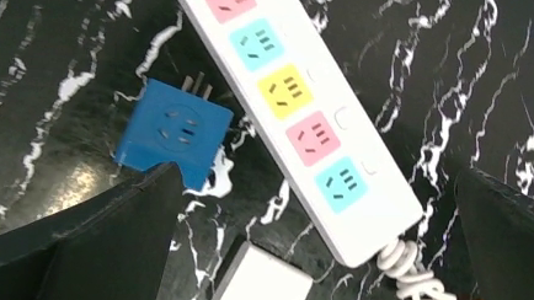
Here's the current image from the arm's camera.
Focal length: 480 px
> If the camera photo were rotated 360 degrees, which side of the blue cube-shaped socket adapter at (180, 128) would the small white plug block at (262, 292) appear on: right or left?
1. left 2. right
2.
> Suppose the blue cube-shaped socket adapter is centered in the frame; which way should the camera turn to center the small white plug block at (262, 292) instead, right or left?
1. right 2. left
1.
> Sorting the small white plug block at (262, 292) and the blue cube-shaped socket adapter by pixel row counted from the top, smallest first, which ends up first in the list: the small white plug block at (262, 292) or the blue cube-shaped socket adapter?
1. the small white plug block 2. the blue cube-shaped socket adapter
2.
